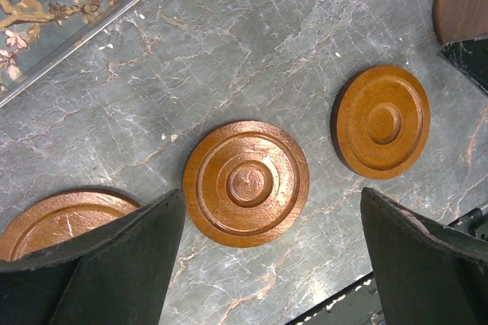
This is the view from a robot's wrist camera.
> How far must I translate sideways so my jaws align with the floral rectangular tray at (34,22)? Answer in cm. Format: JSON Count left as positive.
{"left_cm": 15.5}
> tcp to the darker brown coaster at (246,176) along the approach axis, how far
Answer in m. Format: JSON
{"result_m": 0.071}
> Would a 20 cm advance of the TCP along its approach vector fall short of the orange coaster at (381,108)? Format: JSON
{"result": false}
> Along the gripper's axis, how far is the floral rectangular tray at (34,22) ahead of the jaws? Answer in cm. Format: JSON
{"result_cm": 11.5}
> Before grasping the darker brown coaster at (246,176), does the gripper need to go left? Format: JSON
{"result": true}
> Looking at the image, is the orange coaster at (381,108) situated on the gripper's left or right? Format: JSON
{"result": "right"}
